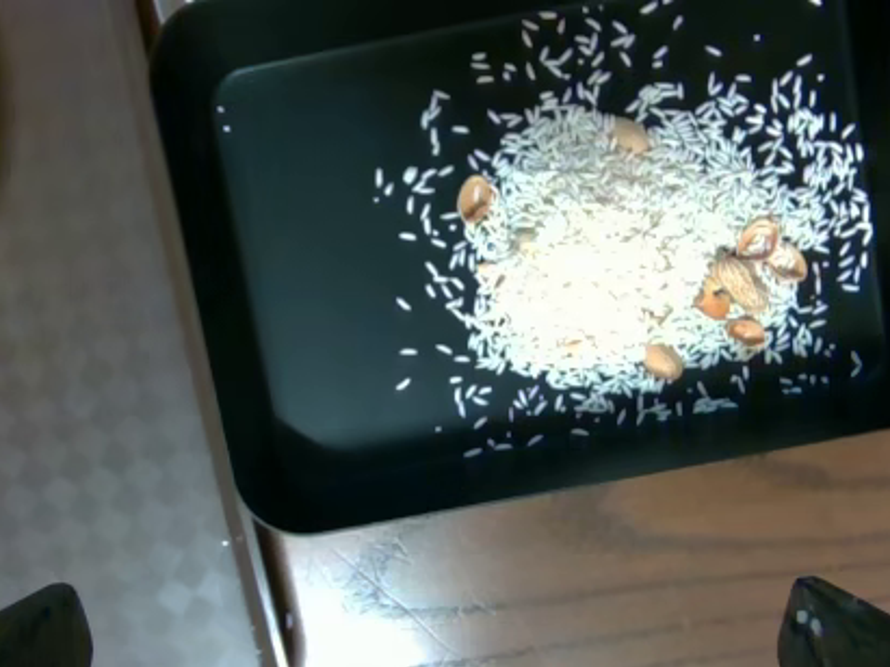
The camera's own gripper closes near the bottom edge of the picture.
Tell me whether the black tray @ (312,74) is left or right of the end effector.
left
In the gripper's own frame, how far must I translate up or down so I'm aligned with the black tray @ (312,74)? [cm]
up 6.8 centimetres
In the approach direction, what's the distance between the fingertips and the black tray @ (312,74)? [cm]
22.5 centimetres
